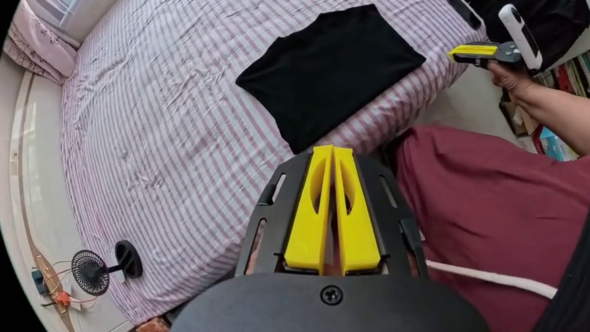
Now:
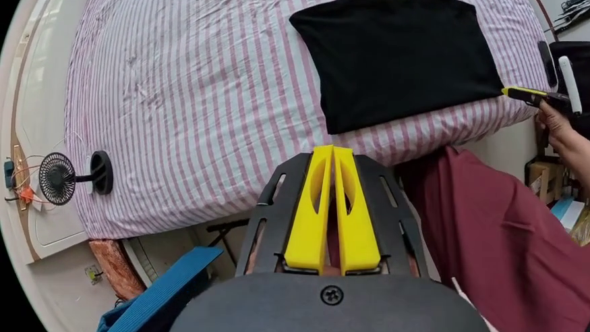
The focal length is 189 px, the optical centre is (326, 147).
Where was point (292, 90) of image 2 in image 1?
[258, 134]
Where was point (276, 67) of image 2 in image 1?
[240, 122]
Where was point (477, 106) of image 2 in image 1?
[405, 82]
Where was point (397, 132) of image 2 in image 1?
[346, 132]
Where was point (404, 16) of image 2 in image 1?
[318, 43]
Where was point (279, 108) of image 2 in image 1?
[253, 151]
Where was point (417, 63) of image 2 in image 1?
[341, 74]
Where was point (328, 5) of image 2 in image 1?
[260, 61]
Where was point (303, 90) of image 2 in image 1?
[265, 131]
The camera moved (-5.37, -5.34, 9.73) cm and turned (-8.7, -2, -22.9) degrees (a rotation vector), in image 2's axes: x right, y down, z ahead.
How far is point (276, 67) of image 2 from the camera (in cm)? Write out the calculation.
Same point in image 1: (240, 122)
Lens distortion: small
With the camera's turn undone = (240, 122) rotated by (8.7, 2, 22.9) degrees = (267, 62)
Disparity in x = 267 - 276 = -9 px, too small to triangulate
Estimated depth ≈ 39.5 cm
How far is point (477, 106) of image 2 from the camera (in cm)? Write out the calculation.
Same point in image 1: (405, 82)
Lens distortion: too large to triangulate
Estimated depth ≈ 37.6 cm
